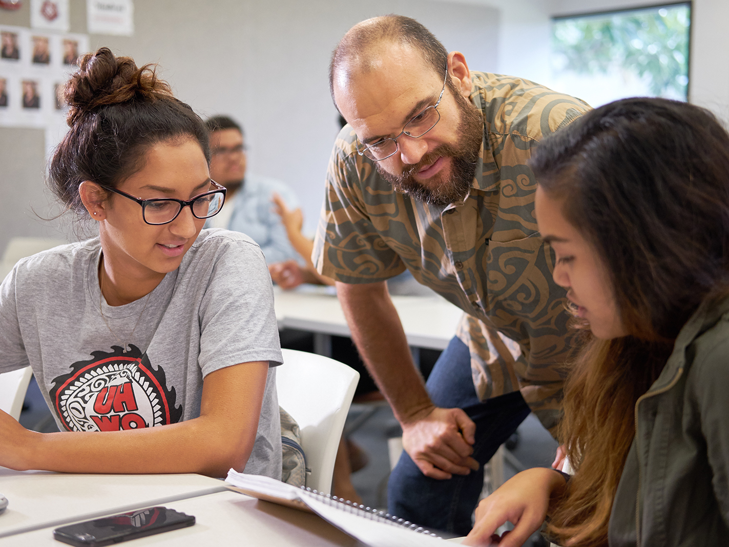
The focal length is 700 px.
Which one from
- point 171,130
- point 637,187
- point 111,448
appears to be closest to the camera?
point 637,187

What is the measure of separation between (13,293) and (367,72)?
747mm

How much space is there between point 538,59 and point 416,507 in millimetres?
5693

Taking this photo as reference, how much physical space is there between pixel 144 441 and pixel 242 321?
24 cm

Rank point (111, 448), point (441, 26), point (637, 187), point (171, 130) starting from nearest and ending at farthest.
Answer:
point (637, 187)
point (111, 448)
point (171, 130)
point (441, 26)

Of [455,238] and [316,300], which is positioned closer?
[455,238]

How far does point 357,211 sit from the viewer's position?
1.51 m

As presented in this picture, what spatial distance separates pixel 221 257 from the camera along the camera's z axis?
124cm

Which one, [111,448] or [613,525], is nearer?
[613,525]

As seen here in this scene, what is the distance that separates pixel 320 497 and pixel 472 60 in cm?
584

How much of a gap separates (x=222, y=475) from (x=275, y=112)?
4.44 meters

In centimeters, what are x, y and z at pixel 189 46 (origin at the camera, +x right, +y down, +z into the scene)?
(-120, -156, 481)

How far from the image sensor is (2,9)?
4.23 metres

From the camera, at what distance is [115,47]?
14.8 feet

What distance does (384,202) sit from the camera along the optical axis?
1450 millimetres

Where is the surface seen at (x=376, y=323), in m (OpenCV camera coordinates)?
(0.03, 0.12, 1.67)

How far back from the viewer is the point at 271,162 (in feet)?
17.2

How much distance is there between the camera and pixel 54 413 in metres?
1.26

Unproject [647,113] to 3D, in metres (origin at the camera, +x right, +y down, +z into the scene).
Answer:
(0.31, -0.17, 0.77)

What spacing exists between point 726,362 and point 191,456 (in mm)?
712

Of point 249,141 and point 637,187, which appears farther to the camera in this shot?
point 249,141

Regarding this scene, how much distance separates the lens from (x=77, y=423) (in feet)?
3.91

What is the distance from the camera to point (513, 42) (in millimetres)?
6376
